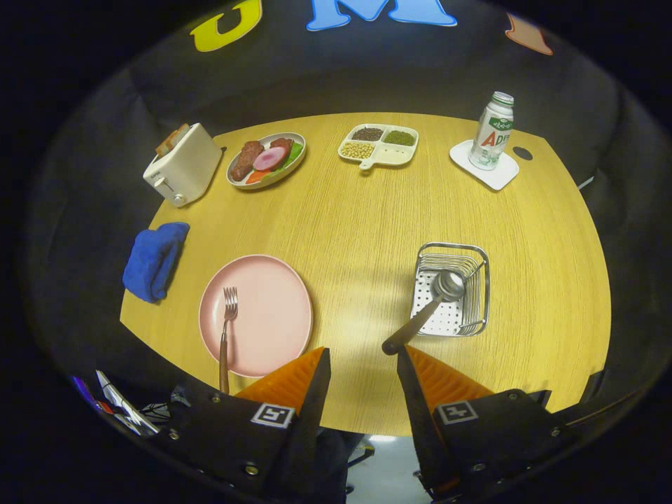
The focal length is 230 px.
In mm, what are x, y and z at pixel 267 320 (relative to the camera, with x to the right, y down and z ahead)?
(-101, 110, 307)

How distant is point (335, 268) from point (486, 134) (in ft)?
1.214

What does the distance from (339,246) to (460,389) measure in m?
0.287

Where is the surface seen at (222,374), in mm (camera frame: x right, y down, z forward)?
(-159, 184, 239)

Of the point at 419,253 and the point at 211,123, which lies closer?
the point at 419,253

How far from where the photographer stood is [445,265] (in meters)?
0.276

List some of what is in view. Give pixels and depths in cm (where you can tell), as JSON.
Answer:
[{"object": "fork", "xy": [232, 306], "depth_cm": 32.9}, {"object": "wooden table", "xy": [359, 231], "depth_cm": 35.2}, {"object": "plate", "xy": [268, 315], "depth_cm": 31.0}, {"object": "wire cutlery holder", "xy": [453, 297]}]

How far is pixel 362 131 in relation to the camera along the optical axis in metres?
0.464

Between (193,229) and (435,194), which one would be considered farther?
(193,229)

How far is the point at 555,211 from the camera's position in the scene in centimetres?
28.1

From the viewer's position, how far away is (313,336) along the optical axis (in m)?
0.285

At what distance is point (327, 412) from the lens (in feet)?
0.738

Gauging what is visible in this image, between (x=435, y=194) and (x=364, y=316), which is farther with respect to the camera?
(x=435, y=194)

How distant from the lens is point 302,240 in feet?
1.205

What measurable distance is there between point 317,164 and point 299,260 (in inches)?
9.82

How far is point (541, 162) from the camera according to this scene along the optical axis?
0.343 metres

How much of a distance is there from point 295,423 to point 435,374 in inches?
2.94

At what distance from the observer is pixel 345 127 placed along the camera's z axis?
20.17 inches
